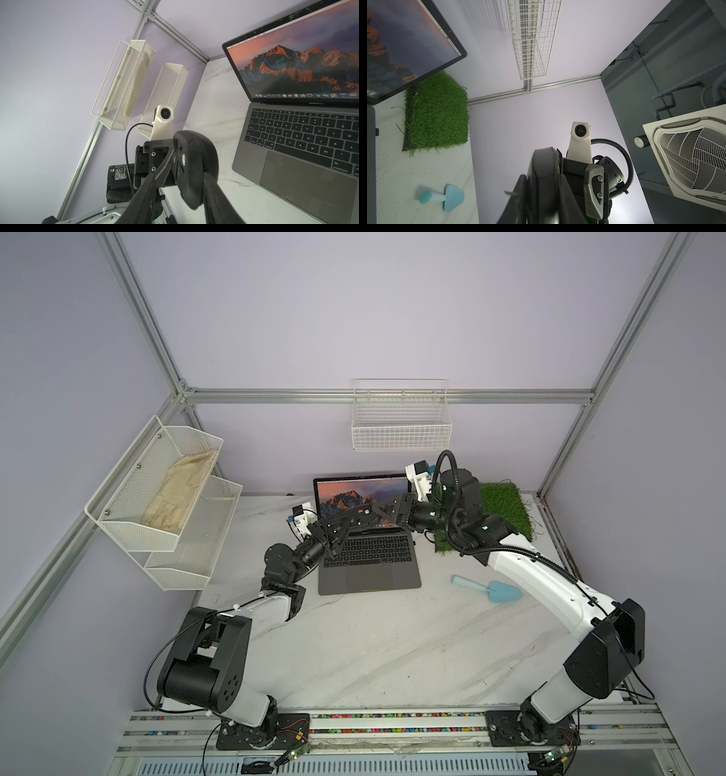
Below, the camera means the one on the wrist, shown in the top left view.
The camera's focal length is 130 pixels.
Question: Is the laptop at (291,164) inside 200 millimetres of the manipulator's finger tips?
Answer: no

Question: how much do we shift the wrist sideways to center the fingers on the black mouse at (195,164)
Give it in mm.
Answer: right: 15 millimetres

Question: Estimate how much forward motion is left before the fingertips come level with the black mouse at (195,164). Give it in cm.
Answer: 1.2 centimetres

